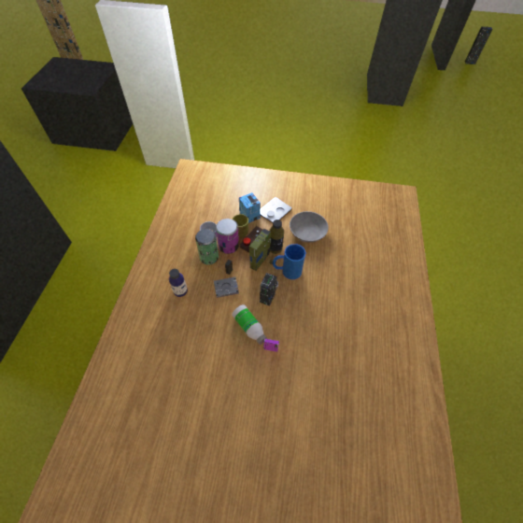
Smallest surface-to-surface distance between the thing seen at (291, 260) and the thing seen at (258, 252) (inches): 2
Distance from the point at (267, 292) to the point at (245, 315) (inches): 4
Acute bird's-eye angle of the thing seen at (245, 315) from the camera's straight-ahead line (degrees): 39
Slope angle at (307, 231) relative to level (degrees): 0
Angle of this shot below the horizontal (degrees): 55
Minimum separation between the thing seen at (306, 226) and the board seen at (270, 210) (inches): 2
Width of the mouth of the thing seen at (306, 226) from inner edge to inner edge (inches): 5
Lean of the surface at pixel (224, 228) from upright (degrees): 89
